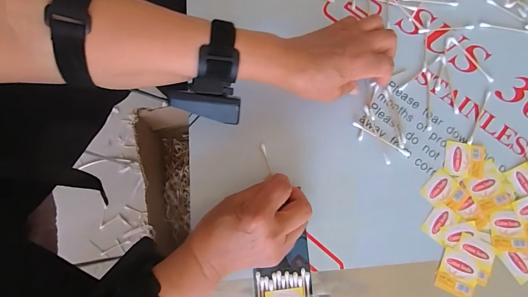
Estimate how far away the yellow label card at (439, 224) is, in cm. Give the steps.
Edges: (451, 209), (428, 236)
True size: about 3.9 cm
Size in pixels = sqrt((451 - 428)^2 + (236 - 209)^2) = 35 px
Focal length: about 320 px
Distance = focal length * true size / size in pixels = 320 * 3.9 / 35 = 35.7 cm
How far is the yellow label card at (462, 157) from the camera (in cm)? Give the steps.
Edges: (444, 159), (485, 159)
True size: about 4.7 cm
Size in pixels = 485 - 444 = 41 px
Distance = focal length * true size / size in pixels = 320 * 4.7 / 41 = 36.7 cm
